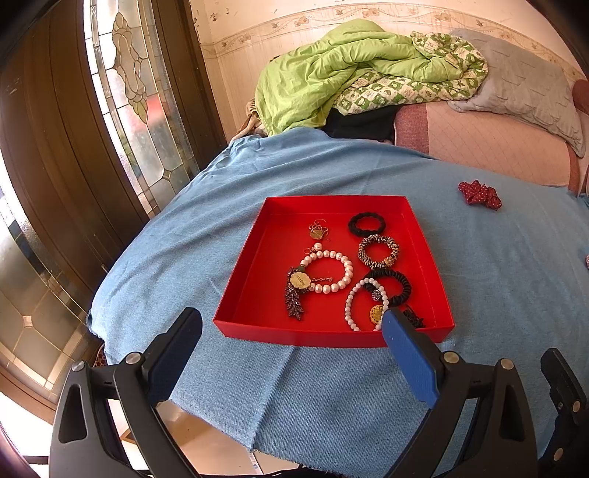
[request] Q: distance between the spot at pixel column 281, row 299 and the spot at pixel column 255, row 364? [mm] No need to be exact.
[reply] 83 mm
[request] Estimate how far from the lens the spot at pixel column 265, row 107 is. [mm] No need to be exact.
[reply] 681 mm
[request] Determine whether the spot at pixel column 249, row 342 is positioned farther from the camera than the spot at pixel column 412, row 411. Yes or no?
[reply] Yes
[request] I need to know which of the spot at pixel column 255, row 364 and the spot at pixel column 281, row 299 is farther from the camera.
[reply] The spot at pixel column 281, row 299
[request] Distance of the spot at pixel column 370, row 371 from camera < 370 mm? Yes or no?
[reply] Yes
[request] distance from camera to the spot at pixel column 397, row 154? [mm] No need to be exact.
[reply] 554 mm
